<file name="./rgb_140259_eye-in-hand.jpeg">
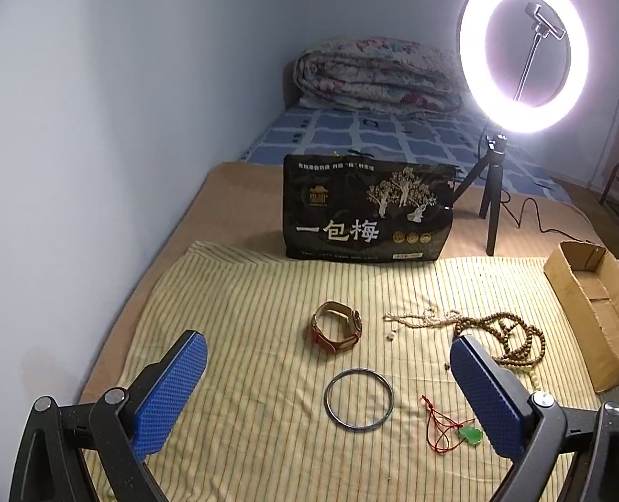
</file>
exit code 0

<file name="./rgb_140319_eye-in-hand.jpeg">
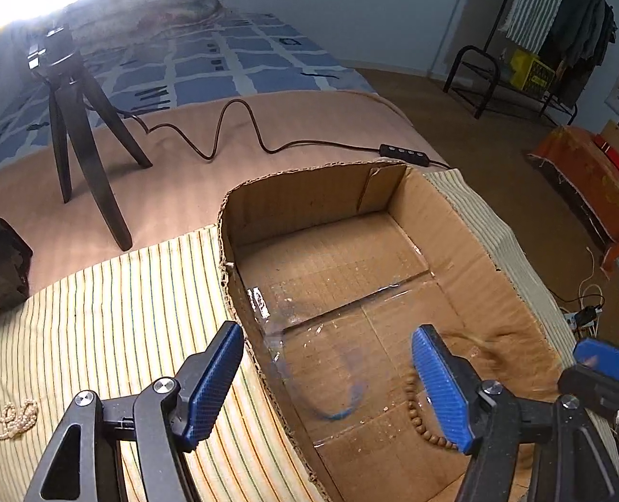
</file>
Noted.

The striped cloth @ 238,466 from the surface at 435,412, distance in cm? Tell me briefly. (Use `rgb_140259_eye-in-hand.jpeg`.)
They're about 20.6 centimetres apart.
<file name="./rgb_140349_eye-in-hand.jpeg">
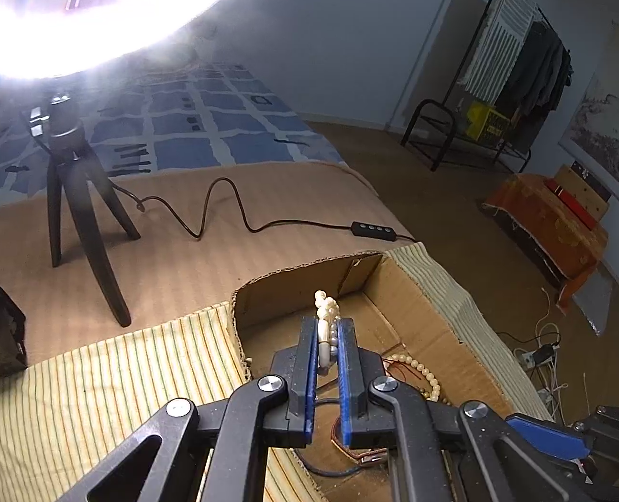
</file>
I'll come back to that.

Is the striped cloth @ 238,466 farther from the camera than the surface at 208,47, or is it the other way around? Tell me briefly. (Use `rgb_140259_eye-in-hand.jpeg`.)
The farther one is the surface at 208,47.
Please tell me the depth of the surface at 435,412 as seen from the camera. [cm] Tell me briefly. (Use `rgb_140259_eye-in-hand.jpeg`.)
I'd say 25.5 centimetres.
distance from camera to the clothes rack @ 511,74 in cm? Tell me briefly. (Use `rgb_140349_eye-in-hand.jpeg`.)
141.9 centimetres.
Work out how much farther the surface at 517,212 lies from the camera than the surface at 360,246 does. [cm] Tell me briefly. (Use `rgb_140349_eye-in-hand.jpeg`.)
Just about 85.5 centimetres.
